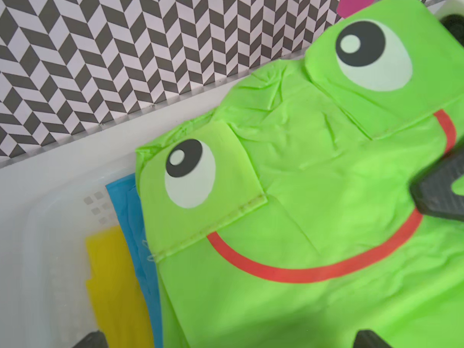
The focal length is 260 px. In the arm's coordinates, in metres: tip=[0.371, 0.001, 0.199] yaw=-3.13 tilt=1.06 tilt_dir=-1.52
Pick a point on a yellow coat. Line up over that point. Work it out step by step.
Yellow coat: at (115, 303)
Going straight down, the gripper lands at: (212, 335)
Gap right in the image ≈ -0.116 m
Gap up in the image ≈ 0.044 m
Image right, in the arm's axes = (cos(yaw), sin(yaw)) = (cos(-3.13), sin(-3.13)) = (-1.000, -0.012)
Image up, in the arm's axes = (-sin(yaw), cos(yaw)) = (0.012, -1.000)
Move = gap right × image right + gap up × image up = -0.116 × (-1.000, -0.012) + 0.044 × (0.012, -1.000) = (0.117, -0.043) m
New position = tip + move = (0.371, 0.001) + (0.117, -0.043) = (0.488, -0.042) m
Length of the move = √(0.117² + (-0.043)²) = 0.125 m
Lined up before moving (within 0.02 m)? 0.125 ≥ 0.02, so no
